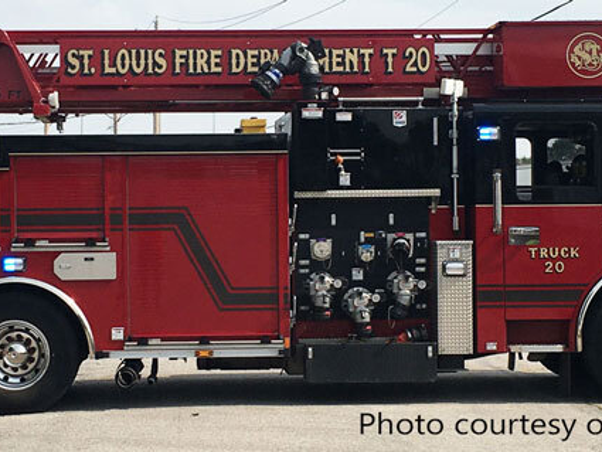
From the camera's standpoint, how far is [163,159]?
10.5 meters

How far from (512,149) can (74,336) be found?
13.6 feet

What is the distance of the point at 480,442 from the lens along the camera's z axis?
8724 millimetres

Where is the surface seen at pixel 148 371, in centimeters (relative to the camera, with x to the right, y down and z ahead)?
(-179, 170, 1409)

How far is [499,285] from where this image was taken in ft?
35.0

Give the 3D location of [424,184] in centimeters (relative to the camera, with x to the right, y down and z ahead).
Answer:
(109, -36, 1070)

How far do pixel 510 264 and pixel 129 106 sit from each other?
3.79 metres

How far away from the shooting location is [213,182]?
10479 millimetres

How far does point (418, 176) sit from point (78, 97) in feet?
10.6

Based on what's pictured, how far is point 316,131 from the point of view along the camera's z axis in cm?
1072

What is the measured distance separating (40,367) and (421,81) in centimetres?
432

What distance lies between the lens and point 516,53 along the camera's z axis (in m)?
11.1

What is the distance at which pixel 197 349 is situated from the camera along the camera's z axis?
1041cm

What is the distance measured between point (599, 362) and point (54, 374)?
15.4 feet

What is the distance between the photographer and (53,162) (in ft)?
33.9

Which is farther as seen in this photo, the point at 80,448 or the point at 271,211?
the point at 271,211

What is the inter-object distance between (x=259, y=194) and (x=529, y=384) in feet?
12.0

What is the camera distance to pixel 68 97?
442 inches

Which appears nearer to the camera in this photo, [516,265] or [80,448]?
[80,448]

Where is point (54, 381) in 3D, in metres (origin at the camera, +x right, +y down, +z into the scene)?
(-2.07, 1.31, 10.14)
